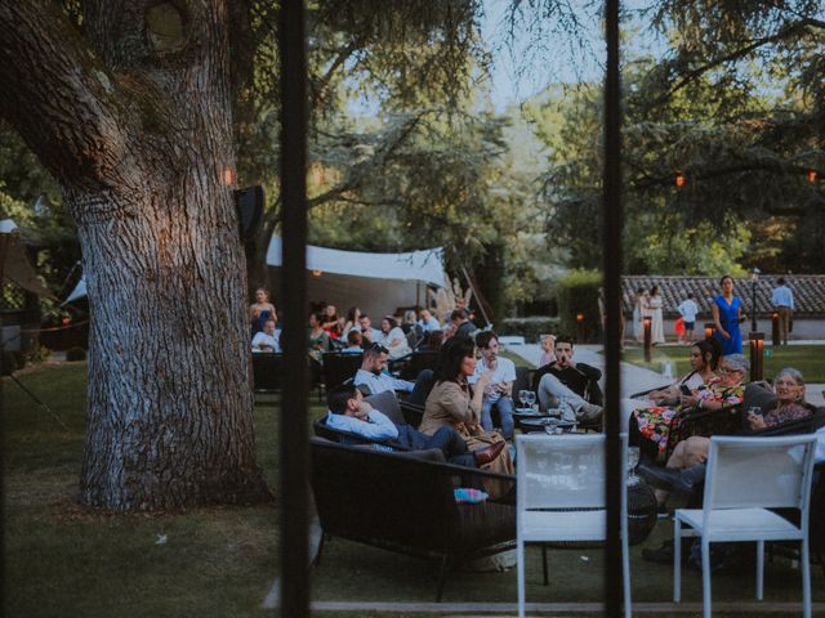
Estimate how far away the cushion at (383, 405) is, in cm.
771.1
